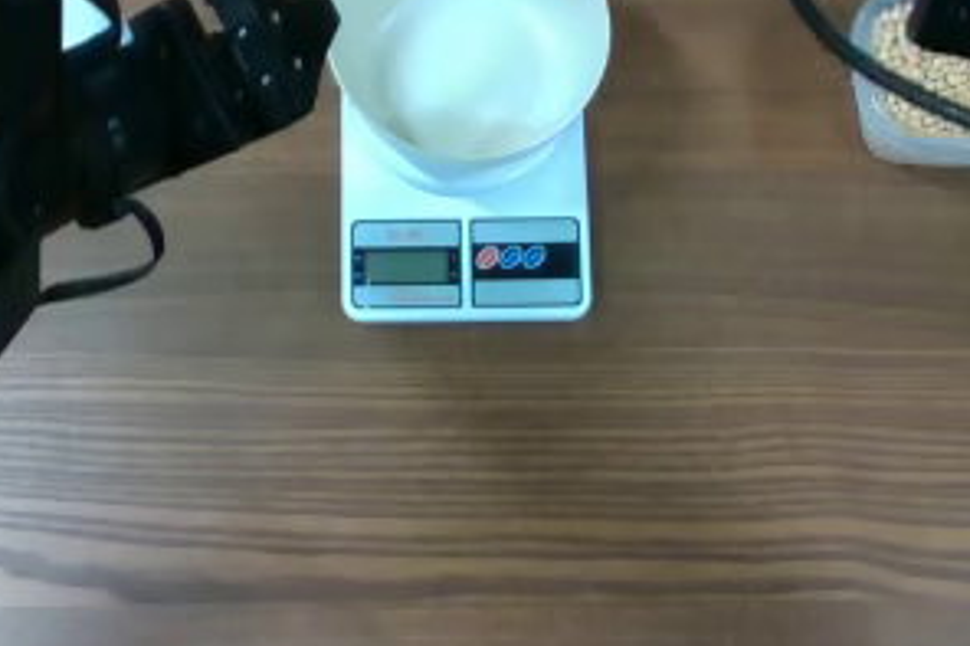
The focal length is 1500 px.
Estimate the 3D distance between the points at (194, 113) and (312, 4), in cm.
8.5
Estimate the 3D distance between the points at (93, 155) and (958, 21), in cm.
32.8
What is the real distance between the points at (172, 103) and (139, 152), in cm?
2.7
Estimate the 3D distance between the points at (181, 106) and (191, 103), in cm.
0.6
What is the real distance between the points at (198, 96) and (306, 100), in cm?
4.5
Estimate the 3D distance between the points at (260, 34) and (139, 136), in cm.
6.3
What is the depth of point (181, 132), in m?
0.607
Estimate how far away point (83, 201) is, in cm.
57.5
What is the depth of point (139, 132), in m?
0.587
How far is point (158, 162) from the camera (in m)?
0.607
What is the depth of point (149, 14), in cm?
59.0
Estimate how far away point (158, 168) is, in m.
0.613
